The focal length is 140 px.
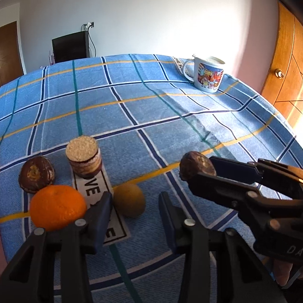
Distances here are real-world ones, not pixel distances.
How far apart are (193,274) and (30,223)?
0.451 feet

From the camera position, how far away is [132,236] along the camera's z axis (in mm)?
100

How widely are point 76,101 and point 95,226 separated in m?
0.241

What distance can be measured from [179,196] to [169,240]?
64 millimetres

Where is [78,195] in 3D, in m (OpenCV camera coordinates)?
(-0.053, 0.032, 0.091)

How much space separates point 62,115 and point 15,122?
0.377 feet

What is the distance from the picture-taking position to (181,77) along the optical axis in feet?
1.217

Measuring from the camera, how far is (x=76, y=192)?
93 millimetres

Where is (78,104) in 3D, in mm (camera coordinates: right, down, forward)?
(-130, -89, 225)

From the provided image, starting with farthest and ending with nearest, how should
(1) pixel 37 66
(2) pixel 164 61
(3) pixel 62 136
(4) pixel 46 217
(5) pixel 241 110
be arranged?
(1) pixel 37 66
(2) pixel 164 61
(5) pixel 241 110
(3) pixel 62 136
(4) pixel 46 217

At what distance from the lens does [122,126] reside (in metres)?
0.192

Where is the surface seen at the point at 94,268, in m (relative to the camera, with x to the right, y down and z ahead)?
(-0.041, 0.089, 0.075)

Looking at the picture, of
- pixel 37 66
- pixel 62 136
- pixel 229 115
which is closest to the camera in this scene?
pixel 62 136

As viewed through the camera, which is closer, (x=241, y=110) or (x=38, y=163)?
(x=38, y=163)

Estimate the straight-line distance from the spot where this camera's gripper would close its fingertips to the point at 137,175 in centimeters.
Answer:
2.3

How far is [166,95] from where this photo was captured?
27.4 centimetres

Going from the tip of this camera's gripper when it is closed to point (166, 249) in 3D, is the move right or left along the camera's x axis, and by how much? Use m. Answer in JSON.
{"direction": "right", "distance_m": 0.029}

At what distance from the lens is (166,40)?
88.8 centimetres

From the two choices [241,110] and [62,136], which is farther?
[241,110]

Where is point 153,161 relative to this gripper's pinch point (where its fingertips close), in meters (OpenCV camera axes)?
(0.018, -0.032, 0.030)

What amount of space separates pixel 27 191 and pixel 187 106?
0.275 metres

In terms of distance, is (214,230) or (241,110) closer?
(214,230)

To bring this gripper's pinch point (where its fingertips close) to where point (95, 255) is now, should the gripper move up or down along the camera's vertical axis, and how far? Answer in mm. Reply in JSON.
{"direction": "down", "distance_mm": 39}

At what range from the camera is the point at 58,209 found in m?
0.073

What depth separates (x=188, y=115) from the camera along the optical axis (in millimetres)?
230

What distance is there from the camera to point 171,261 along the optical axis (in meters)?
0.089

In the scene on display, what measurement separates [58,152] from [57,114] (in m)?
0.096
